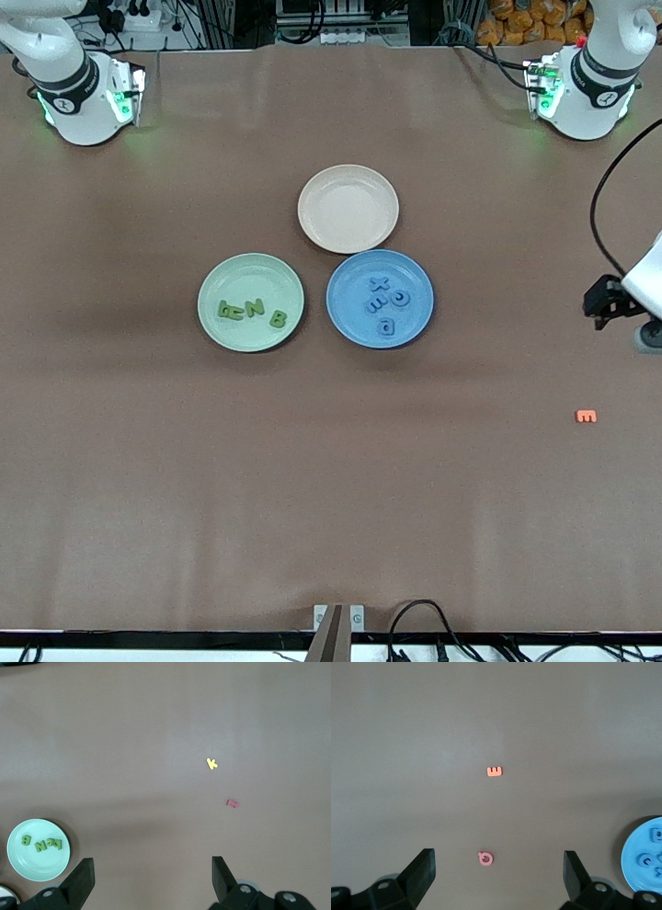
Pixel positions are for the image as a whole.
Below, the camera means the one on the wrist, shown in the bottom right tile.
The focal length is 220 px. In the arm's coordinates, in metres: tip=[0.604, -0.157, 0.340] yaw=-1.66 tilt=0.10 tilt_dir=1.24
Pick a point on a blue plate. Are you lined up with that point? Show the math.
Blue plate: pixel (630, 860)
Going straight down, the gripper lands at: (523, 795)
Error right in the picture: about 0.237 m
Error up in the picture: about -0.148 m
Picture right, in the arm's axes = (cos(yaw), sin(yaw)) = (cos(-1.66), sin(-1.66)) = (-0.089, -0.996)
Picture up, in the arm's axes = (-sin(yaw), cos(yaw)) = (0.996, -0.089)
Move = error right * picture right + error up * picture up = 0.237 * (-0.089, -0.996) + (-0.148) * (0.996, -0.089) = (-0.169, -0.223) m
Target = tip + move = (0.604, -0.157) + (-0.169, -0.223) = (0.435, -0.380) m
Distance to move = sqrt((-0.169)^2 + (-0.223)^2) = 0.280 m
Lined up (within 0.02 m)? 0.280 >= 0.02, so no
